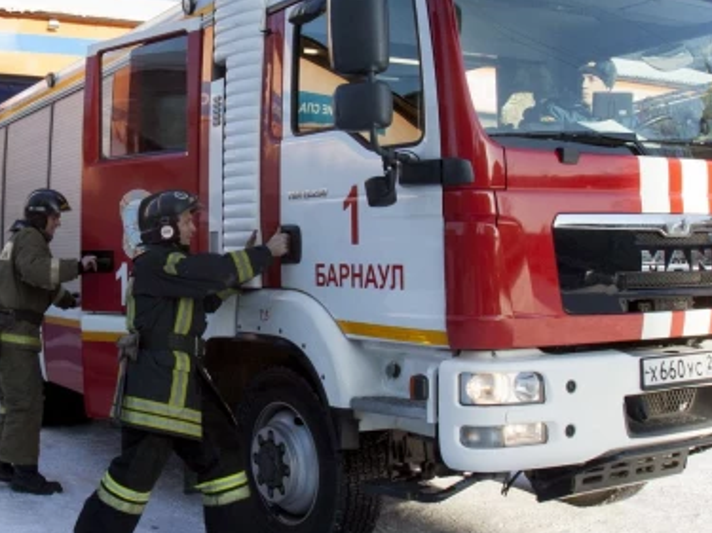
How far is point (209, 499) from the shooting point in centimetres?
406

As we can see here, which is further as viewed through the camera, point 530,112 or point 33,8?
point 33,8

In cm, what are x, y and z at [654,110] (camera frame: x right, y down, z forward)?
(123, -64, 409)

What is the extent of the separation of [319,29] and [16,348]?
2.73 m

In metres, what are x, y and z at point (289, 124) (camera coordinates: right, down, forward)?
(-0.30, -0.63, 4.24)

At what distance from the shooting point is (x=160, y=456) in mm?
4008

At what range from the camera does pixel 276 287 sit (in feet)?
14.2

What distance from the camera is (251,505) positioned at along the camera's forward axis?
4.15 m

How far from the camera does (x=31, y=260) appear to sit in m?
5.26

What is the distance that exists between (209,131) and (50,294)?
1.66m

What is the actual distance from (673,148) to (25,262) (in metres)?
3.41

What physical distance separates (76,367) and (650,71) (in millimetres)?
3676

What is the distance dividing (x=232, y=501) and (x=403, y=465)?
75 cm

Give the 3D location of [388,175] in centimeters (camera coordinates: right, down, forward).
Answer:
(12, -35, 365)

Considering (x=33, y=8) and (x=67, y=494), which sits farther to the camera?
(x=33, y=8)

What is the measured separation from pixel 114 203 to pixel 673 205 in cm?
302

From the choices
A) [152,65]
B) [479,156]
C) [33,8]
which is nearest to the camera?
[479,156]

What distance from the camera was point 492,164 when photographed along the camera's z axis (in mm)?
3462

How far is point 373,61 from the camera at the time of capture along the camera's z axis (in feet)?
11.3

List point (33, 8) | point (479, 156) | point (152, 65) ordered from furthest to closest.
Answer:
point (33, 8), point (152, 65), point (479, 156)

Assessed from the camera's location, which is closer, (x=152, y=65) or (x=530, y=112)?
(x=530, y=112)

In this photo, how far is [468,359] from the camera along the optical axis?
346 cm

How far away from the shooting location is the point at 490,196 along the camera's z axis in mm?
3432
